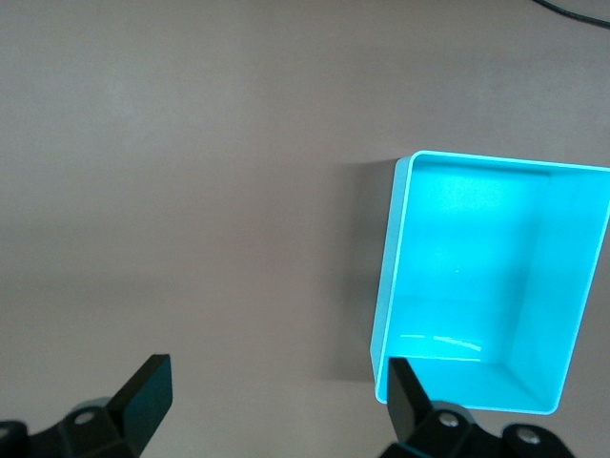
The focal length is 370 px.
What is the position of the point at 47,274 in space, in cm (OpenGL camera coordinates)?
(-38.5, -6.5, -54.1)

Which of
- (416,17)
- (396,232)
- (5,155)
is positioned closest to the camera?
(396,232)

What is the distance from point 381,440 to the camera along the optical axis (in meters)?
0.61

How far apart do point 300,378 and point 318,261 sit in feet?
0.63

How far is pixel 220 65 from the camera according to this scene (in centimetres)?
48.4

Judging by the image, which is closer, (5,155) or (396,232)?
(396,232)

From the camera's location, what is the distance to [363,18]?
1.554 ft

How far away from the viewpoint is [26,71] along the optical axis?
483 millimetres

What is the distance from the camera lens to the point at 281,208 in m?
0.52

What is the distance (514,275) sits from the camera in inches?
21.46

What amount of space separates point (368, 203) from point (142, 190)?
1.045ft

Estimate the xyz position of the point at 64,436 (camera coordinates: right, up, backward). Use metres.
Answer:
(-0.066, -0.056, -0.099)

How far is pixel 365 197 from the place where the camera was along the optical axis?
521mm

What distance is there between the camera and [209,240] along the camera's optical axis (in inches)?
20.96

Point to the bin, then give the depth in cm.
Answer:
(396,258), 42.6 cm

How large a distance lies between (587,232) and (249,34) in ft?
1.62

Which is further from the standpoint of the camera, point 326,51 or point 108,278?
point 108,278

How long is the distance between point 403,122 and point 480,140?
0.11 meters
